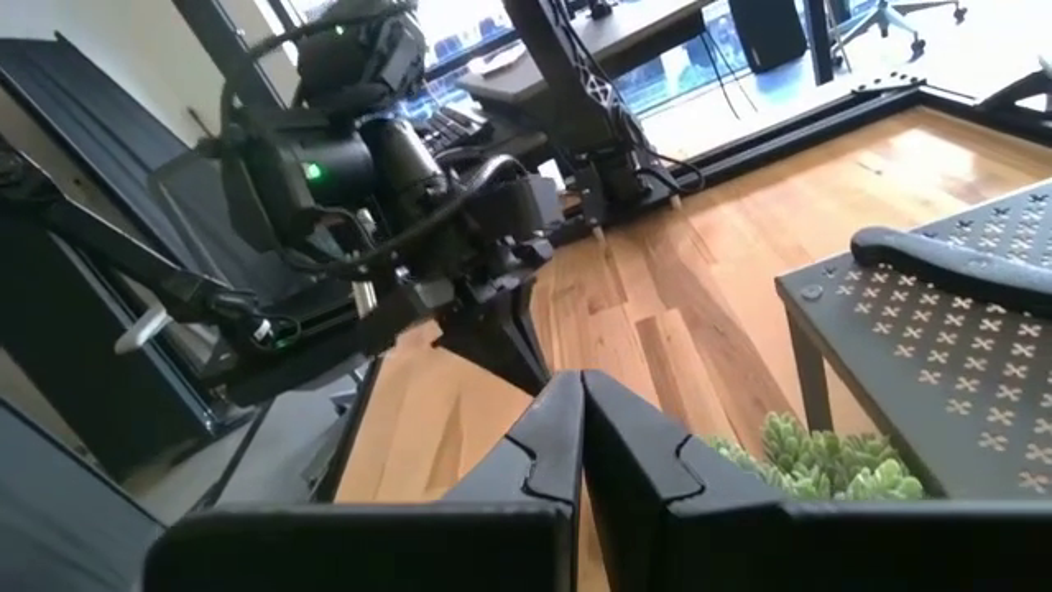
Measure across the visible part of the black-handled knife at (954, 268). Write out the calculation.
Physical size ≈ 2.0 cm
Edges: (948, 291), (960, 247)
Size in pixels = √((960 − 948)² + (291 − 247)²) = 46 px
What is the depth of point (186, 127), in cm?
303.8
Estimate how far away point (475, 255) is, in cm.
32.8
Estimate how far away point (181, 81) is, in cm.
297.0
